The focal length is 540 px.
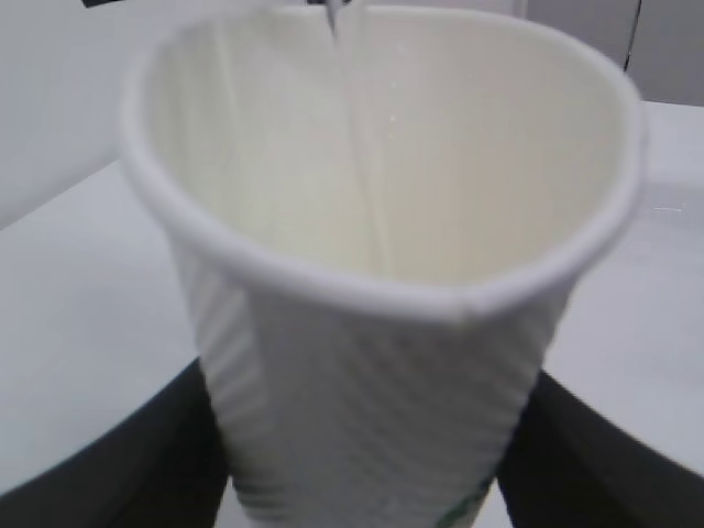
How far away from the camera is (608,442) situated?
0.08m

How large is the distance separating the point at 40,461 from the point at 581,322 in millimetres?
294

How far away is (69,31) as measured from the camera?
1.571ft

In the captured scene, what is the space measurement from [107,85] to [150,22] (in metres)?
0.08

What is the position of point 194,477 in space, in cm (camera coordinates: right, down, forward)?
(-2.7, 4.0, 9.3)

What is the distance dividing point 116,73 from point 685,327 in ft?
1.71

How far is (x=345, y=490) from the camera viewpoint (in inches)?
3.22

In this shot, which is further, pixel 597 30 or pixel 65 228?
pixel 597 30

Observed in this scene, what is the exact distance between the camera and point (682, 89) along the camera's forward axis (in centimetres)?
87.1

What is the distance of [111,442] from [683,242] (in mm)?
377

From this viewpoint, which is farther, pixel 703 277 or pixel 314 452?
pixel 703 277

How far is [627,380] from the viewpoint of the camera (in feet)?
0.91

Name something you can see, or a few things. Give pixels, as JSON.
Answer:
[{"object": "inner wall", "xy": [370, 176]}, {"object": "paper cup", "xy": [374, 342]}]

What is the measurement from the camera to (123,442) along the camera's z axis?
0.08 m

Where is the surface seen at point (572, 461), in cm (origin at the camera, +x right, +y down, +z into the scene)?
(3.2, 3.1, 7.8)

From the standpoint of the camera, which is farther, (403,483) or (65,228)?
(65,228)

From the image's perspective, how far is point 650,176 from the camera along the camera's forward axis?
0.43m

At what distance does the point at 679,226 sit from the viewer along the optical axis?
0.37 m
